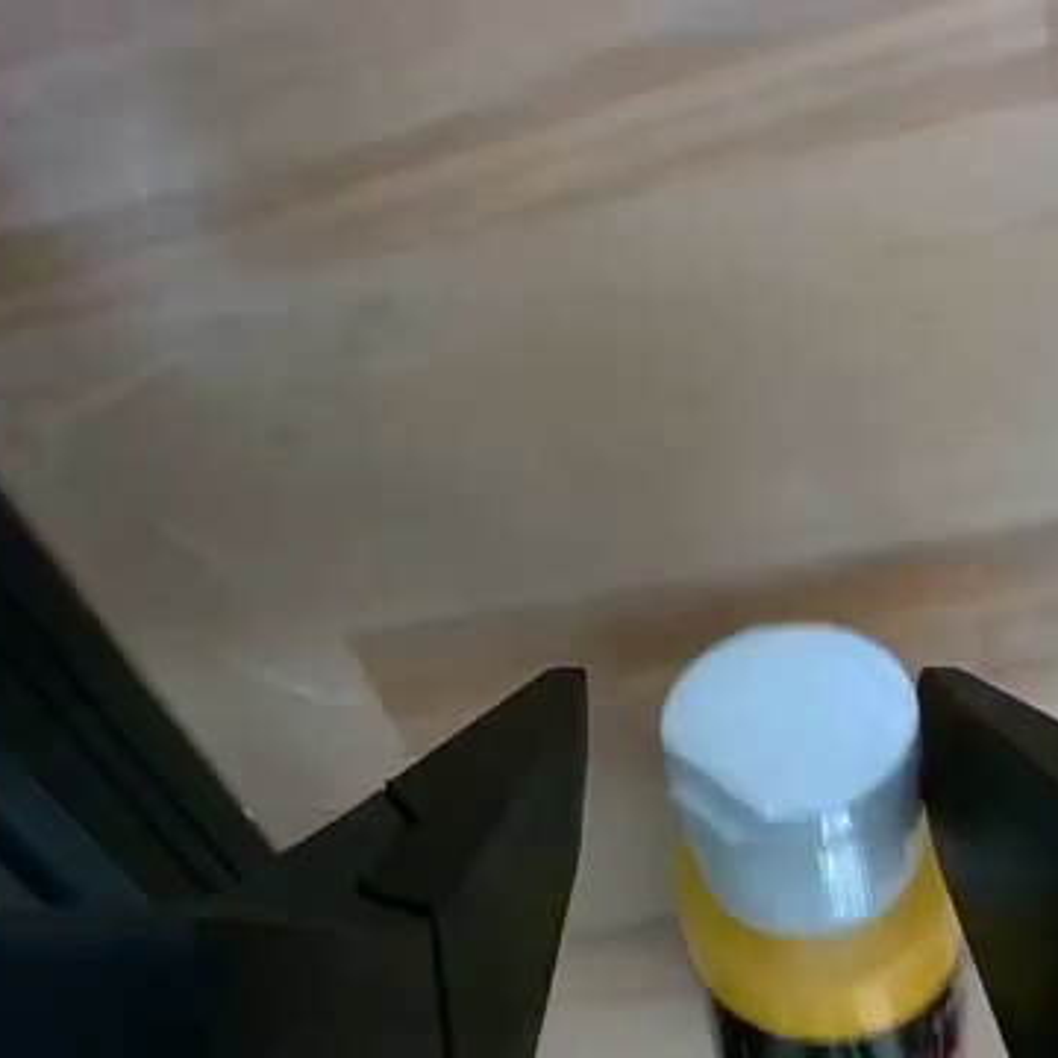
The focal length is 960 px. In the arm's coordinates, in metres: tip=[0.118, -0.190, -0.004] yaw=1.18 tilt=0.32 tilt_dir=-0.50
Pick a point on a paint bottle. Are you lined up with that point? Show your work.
Paint bottle: at (809, 856)
Where the gripper would land: (760, 704)
Gap right in the picture ≈ 0.004 m
Gap up in the picture ≈ 0.002 m
Picture right, in the arm's axes = (cos(yaw), sin(yaw)) = (cos(1.18), sin(1.18)) = (0.381, 0.925)
Picture up, in the arm's axes = (-sin(yaw), cos(yaw)) = (-0.925, 0.381)
Move = gap right × picture right + gap up × picture up = 0.004 × (0.381, 0.925) + 0.002 × (-0.925, 0.381) = (0.000, 0.004) m
Target = tip + move = (0.118, -0.190) + (0.000, 0.004) = (0.118, -0.186) m
Length of the move = √(0.000² + 0.004²) = 0.004 m
Lined up (within 0.02 m)? 0.004 < 0.02, so yes
